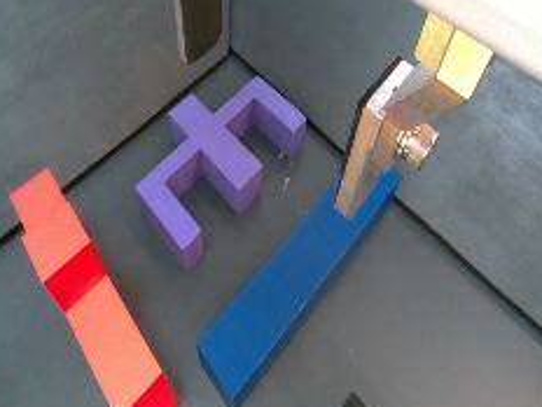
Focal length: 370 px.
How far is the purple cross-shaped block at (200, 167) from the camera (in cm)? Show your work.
Real span ~ 15.4 cm
Opposite edges: (152, 220), (272, 90)
Span in pixels = sqrt((272 - 152)**2 + (220 - 90)**2) = 177 px
Depth = focal length * real span / span in pixels = 370 * 15.4 / 177 = 32.2 cm
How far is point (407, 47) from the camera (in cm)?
33.4
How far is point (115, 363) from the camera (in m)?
0.212
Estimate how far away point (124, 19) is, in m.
0.367
